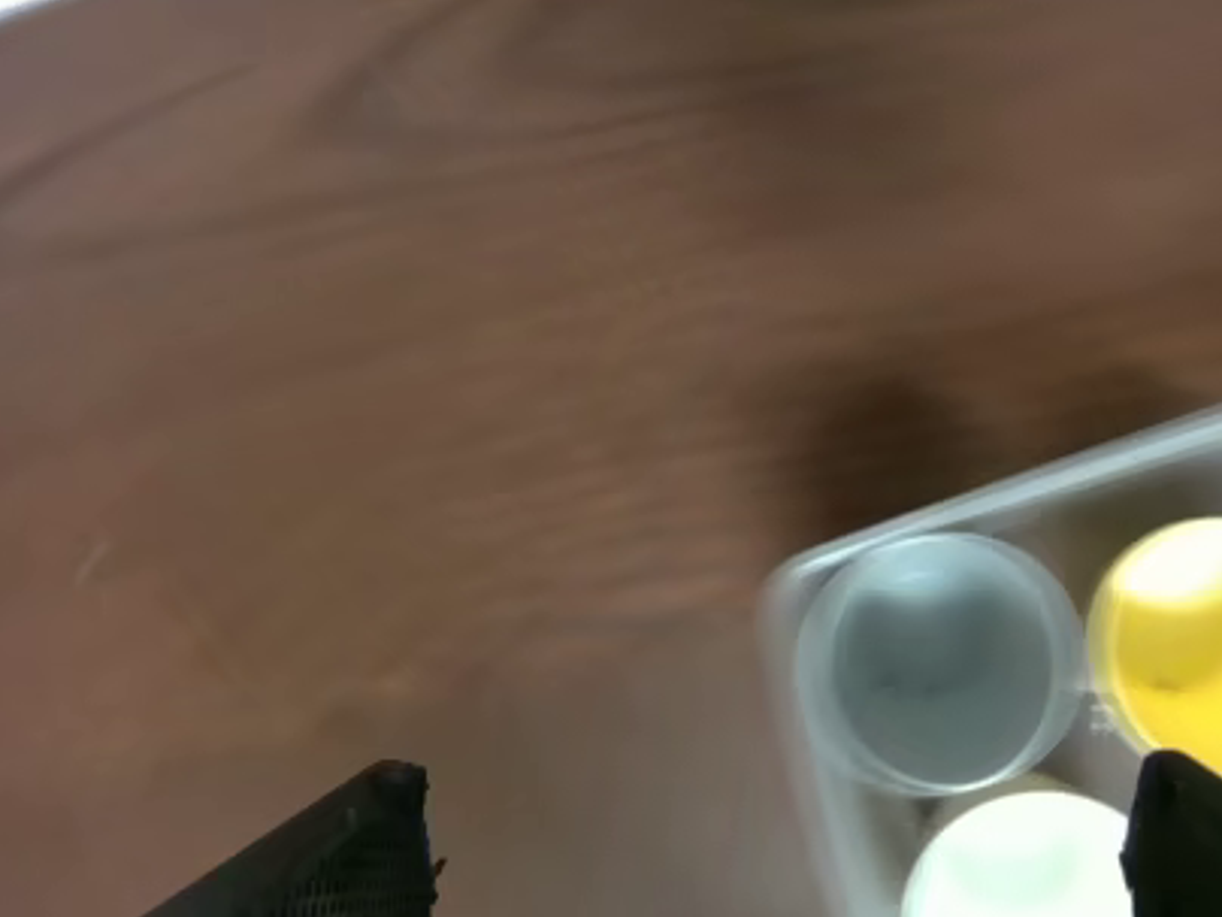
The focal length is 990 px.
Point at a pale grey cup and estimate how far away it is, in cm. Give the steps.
Position in the image: (942, 621)
Endpoints: (800, 664), (1081, 664)
Size in pixels = 1081 - 800 = 281 px
Real size ~ 8.7 cm
Depth = focal length * real size / size in pixels = 990 * 8.7 / 281 = 30.7 cm
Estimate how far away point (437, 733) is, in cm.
39.7
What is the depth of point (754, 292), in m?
0.40
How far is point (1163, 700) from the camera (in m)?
0.29
